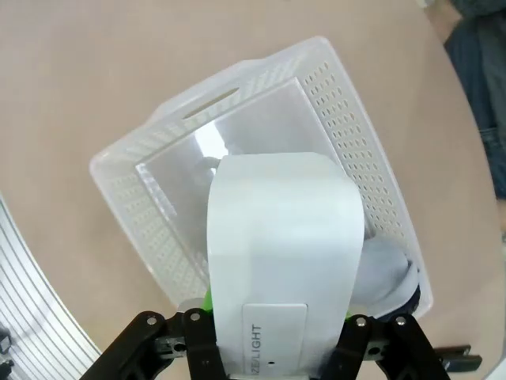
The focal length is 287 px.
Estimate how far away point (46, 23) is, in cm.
23.7
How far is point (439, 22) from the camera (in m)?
0.340
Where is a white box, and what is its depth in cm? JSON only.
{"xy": [285, 229], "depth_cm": 7.4}
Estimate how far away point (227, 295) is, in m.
0.079
